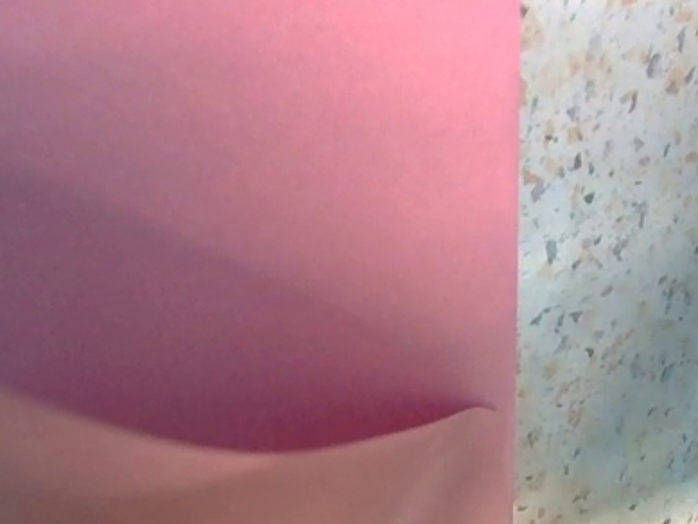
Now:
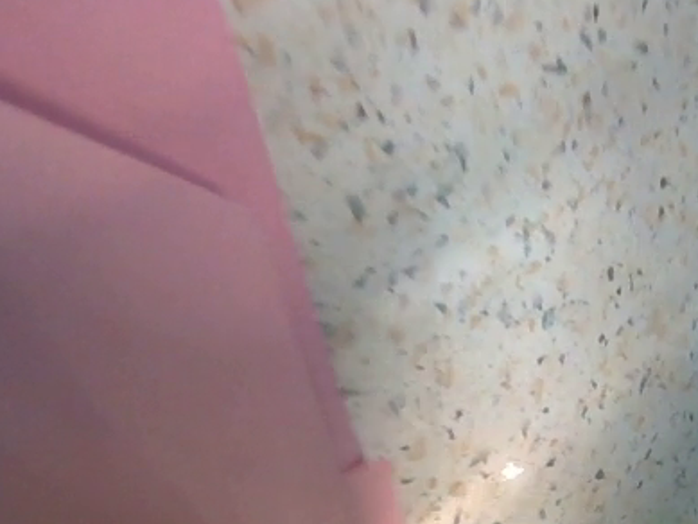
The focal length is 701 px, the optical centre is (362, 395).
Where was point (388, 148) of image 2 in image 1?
[590, 195]
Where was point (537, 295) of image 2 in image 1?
[664, 348]
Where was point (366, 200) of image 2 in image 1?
[561, 241]
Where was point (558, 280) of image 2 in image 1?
[684, 338]
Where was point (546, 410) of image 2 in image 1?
[643, 456]
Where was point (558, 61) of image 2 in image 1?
out of view
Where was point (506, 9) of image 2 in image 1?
out of view
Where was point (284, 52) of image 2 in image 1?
[535, 93]
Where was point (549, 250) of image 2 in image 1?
[685, 308]
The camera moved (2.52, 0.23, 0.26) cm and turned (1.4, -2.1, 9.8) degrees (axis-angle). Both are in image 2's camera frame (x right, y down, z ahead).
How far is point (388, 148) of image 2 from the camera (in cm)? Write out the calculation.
Same point in image 1: (590, 195)
Lens distortion: small
Without the rotation = (590, 195) rotated by (-1.4, 2.1, -9.8) degrees = (581, 173)
Shift in x = 581 − 388 = 193 px
Pixels from centre = 581 − 362 = 219 px
Depth = (focal length × move right − pixels from centre × move ahead) ÷ shift = (701 × 2.52 − 219 × 0.26) ÷ 193 = (1766.52 − 56.94) ÷ 193 = 1709.58 ÷ 193 = 8.9 cm
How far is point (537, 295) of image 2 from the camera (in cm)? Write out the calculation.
Same point in image 1: (664, 348)
Lens distortion: small
Without the rotation = (664, 348) rotated by (-1.4, 2.1, -9.8) degrees = (683, 311)
Shift in x = 683 − 537 = 146 px
Pixels from centre = 683 − 362 = 321 px
Depth = (focal length × move right − pixels from centre × move ahead) ÷ shift = (701 × 2.52 − 321 × 0.26) ÷ 146 = (1766.52 − 83.46) ÷ 146 = 1683.06 ÷ 146 = 11.5 cm
